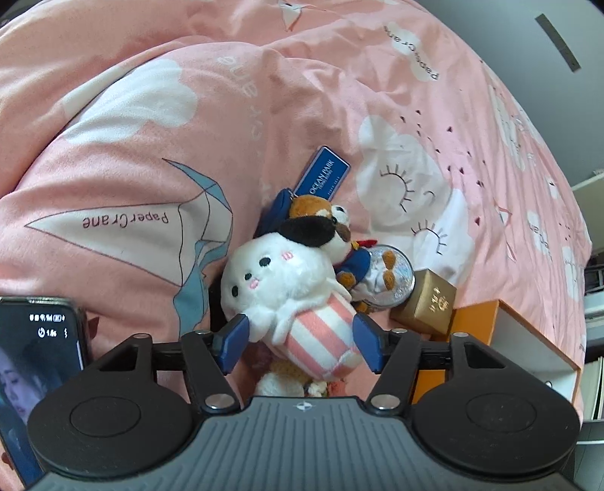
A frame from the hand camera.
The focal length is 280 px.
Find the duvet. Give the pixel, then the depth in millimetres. 132,159, 121 millimeters
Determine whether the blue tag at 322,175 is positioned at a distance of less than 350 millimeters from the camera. yes
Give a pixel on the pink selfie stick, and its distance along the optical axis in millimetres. no pink selfie stick in this image
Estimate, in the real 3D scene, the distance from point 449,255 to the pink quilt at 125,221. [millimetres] 344 millimeters
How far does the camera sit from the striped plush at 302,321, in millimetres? 156 millimeters
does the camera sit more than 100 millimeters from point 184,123 yes
